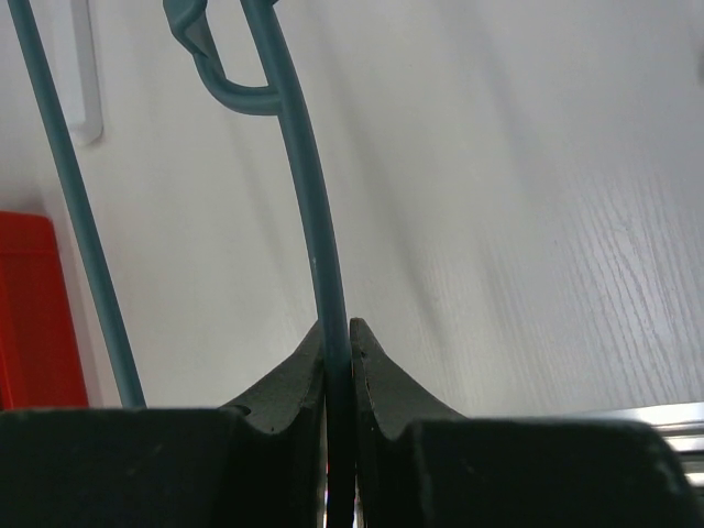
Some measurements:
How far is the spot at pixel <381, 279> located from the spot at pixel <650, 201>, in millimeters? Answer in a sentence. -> From the spot at pixel <381, 279> to the spot at pixel <650, 201> it is 177 millimetres.
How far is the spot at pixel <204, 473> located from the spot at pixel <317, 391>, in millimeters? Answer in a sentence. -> From the spot at pixel <204, 473> to the spot at pixel <317, 391> it is 56 millimetres.
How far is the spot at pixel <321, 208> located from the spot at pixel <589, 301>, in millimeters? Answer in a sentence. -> From the spot at pixel <321, 208> to the spot at pixel <589, 301> it is 230 millimetres.
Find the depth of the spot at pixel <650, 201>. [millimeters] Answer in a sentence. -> Seen from the camera, the spot at pixel <650, 201> lies at a depth of 255 millimetres.
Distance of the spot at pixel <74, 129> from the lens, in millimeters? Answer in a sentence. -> The estimated depth of the spot at pixel <74, 129> from the camera is 409 millimetres.
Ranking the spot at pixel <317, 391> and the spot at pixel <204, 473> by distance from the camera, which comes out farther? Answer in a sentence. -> Of the two, the spot at pixel <317, 391> and the spot at pixel <204, 473>, the farther is the spot at pixel <317, 391>.
